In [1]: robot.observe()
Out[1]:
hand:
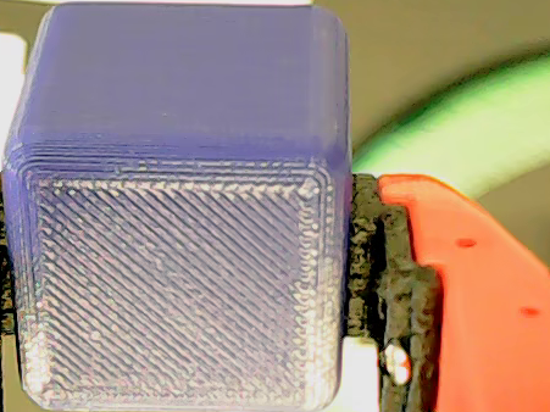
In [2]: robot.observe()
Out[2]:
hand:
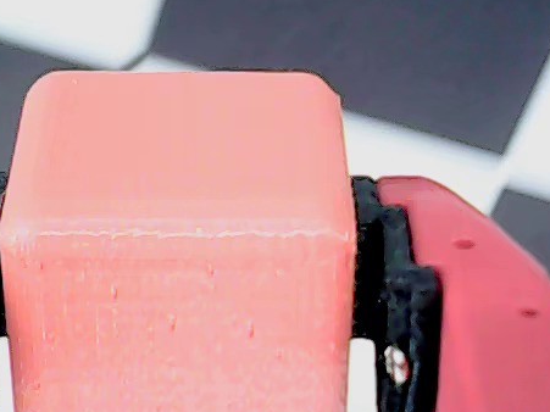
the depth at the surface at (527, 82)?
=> Close to 131 mm.
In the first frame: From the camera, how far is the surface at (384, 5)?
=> Roughly 92 mm.
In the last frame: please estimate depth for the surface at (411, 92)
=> Around 132 mm.
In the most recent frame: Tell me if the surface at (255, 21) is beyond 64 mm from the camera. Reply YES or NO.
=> YES
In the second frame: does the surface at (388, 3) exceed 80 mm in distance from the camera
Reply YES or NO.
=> YES
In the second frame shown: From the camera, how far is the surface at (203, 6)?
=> About 129 mm from the camera.
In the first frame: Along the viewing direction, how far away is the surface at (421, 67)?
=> 95 mm or so.
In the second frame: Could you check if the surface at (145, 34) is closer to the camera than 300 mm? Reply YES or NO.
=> YES
